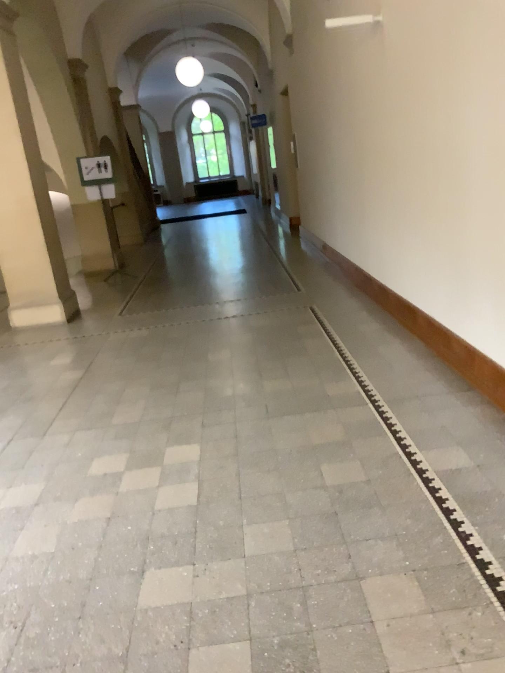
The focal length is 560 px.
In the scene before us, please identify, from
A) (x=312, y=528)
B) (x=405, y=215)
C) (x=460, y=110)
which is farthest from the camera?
(x=405, y=215)

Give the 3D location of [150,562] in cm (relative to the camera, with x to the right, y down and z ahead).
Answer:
(-40, 92, 223)

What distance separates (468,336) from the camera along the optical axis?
11.2 ft

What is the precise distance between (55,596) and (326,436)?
5.01ft

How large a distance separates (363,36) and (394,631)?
4659 mm

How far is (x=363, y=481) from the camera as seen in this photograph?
259cm

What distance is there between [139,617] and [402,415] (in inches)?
70.2

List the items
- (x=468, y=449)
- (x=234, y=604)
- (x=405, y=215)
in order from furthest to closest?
1. (x=405, y=215)
2. (x=468, y=449)
3. (x=234, y=604)

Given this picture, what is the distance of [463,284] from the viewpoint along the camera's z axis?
343 cm

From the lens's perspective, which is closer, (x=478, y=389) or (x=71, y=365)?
(x=478, y=389)

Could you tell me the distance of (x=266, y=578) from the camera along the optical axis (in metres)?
2.06

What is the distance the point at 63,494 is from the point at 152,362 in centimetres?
184

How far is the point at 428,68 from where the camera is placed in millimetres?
3529

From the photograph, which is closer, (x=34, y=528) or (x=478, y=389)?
(x=34, y=528)

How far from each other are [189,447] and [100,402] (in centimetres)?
106

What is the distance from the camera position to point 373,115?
191 inches

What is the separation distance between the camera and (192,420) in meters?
3.44

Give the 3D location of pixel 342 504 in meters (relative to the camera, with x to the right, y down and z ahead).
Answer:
(0.39, 0.76, 2.44)

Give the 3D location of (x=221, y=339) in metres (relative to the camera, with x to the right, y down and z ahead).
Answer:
(-0.26, 0.09, 4.90)

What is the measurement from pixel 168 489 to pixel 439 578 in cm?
130

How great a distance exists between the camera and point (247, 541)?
2279mm

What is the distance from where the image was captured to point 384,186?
4789 millimetres
